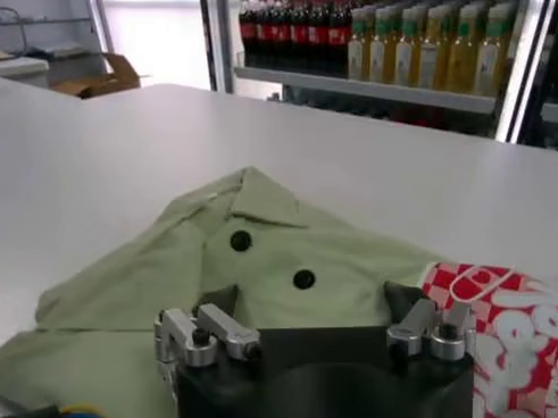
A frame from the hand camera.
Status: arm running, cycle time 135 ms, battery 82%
1. The point at x=304, y=19 to the shirt at x=255, y=274, how far?
about 1086 mm
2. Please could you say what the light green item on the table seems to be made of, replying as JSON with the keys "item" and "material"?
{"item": "light green garment", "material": "fabric"}
3. What's the distance to the shirt at x=255, y=274 from the camera position?
about 274 mm
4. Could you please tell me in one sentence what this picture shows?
A pale green piece of clothing with dark buttons lies on a white table beside a red-and-white patterned item, with a gripper in the foreground and shelves of bottled drinks in the background.
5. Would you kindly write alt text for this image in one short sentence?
A robot gripper reaches over a light green garment on a white tabletop.
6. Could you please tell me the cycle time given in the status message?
135 ms
